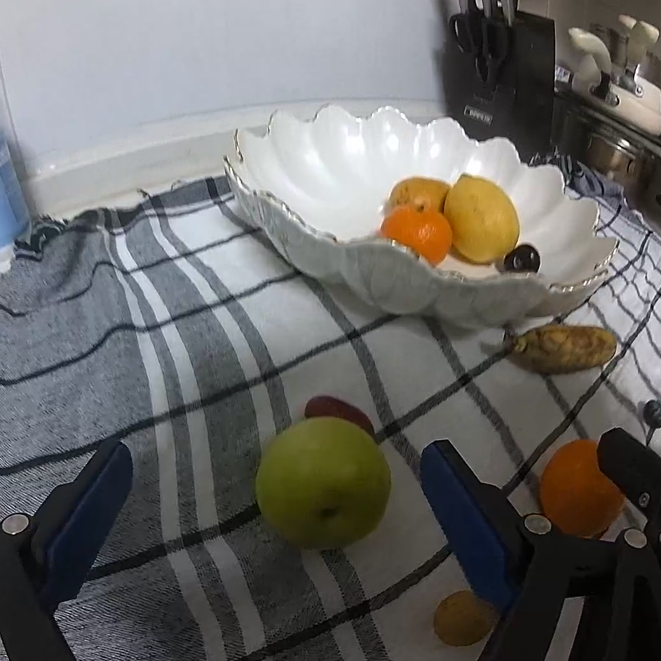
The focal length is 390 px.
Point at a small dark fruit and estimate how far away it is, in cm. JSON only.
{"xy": [324, 405], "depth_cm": 17.1}
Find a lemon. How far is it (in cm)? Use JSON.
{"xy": [479, 213], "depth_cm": 22.4}
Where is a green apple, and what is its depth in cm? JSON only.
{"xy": [324, 474], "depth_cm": 11.7}
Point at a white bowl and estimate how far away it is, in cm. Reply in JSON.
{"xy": [313, 184], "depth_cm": 31.5}
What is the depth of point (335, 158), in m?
0.326
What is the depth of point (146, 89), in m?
0.303
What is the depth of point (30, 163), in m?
0.295
